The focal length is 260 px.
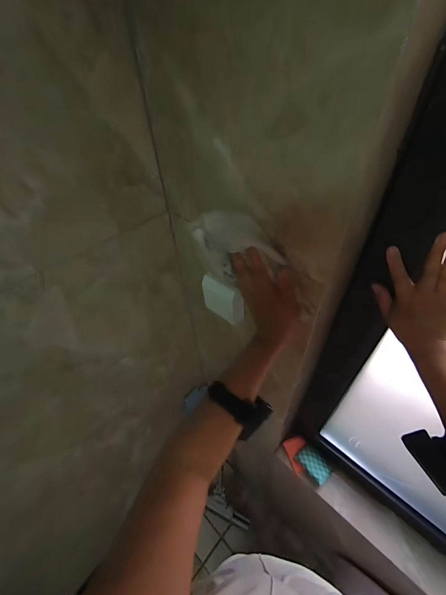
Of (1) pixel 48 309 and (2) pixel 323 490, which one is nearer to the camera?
(1) pixel 48 309

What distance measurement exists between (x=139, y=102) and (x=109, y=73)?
0.169 feet

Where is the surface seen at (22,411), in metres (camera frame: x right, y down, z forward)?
(-0.382, 0.217, 0.495)

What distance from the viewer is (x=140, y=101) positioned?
0.39m

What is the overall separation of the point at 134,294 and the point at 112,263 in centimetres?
10.8

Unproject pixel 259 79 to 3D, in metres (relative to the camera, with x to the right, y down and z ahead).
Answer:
(0.038, -0.227, 0.270)

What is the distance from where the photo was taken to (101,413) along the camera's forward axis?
2.175 feet

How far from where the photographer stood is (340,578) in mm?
965

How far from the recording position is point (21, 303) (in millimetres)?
408

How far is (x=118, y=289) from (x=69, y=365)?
0.19 m

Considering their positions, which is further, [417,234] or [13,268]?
[417,234]

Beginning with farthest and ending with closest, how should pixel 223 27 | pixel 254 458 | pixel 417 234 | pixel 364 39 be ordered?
pixel 254 458, pixel 417 234, pixel 223 27, pixel 364 39

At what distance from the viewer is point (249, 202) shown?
0.37 m

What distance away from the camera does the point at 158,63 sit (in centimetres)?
34.8

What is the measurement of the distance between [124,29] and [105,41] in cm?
3.2

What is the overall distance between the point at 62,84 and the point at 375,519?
4.055 ft

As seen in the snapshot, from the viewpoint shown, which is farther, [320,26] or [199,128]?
[199,128]

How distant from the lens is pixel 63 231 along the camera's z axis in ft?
1.31

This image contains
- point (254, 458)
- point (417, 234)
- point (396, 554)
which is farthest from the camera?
point (254, 458)

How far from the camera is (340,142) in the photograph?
251mm

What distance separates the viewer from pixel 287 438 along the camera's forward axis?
0.93 meters

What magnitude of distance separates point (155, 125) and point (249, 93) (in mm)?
199

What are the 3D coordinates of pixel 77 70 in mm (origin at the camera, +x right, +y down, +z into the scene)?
(-182, -282, 324)
